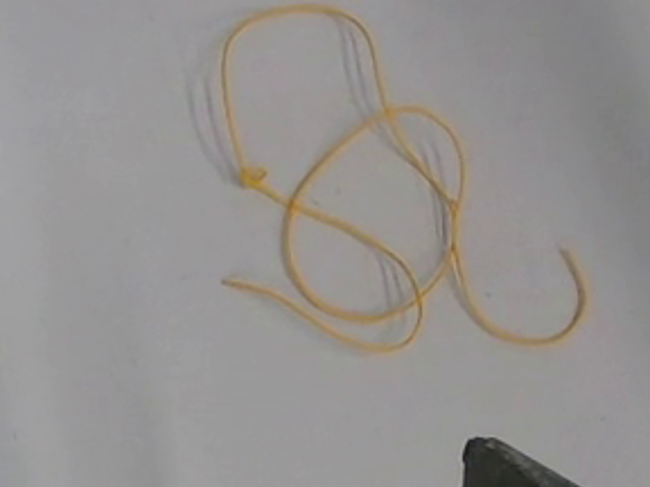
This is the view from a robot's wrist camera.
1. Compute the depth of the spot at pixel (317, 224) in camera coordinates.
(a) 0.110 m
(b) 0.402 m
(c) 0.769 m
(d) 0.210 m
(b) 0.402 m
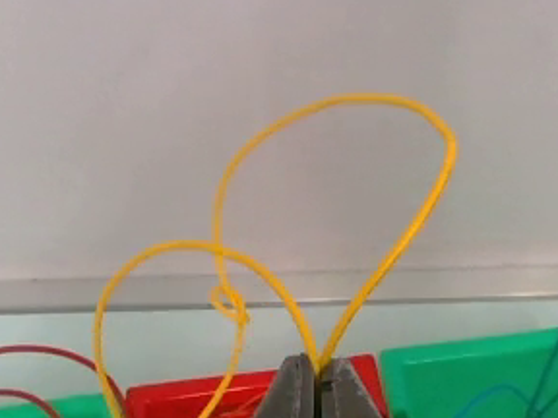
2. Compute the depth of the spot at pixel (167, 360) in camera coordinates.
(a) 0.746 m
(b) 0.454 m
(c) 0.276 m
(b) 0.454 m
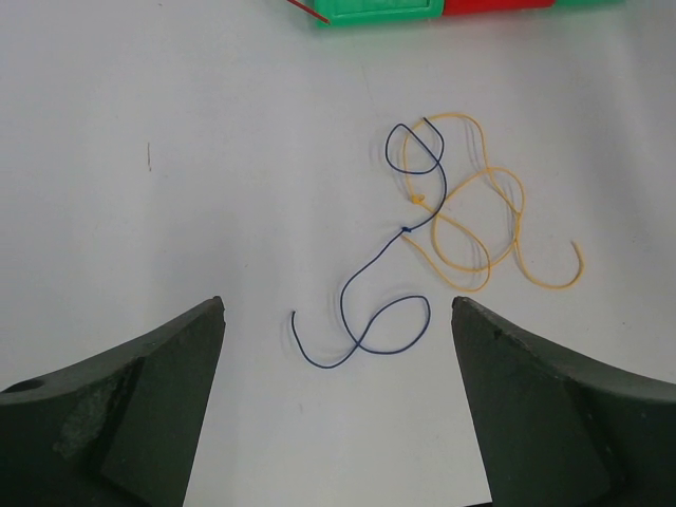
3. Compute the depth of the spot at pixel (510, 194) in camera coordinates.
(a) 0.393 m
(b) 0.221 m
(a) 0.393 m
